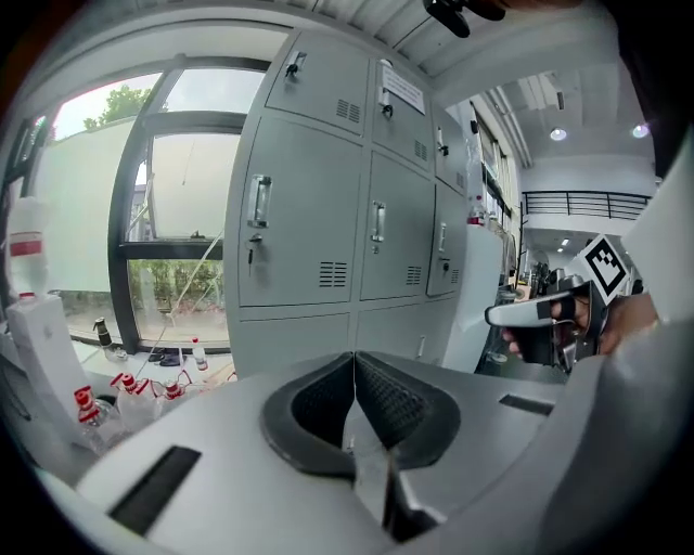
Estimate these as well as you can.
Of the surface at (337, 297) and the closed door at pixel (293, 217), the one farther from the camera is the surface at (337, 297).
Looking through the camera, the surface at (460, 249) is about 0.66 meters away.
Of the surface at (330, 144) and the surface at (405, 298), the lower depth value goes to the surface at (330, 144).
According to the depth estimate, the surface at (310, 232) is 0.35 meters from the camera.
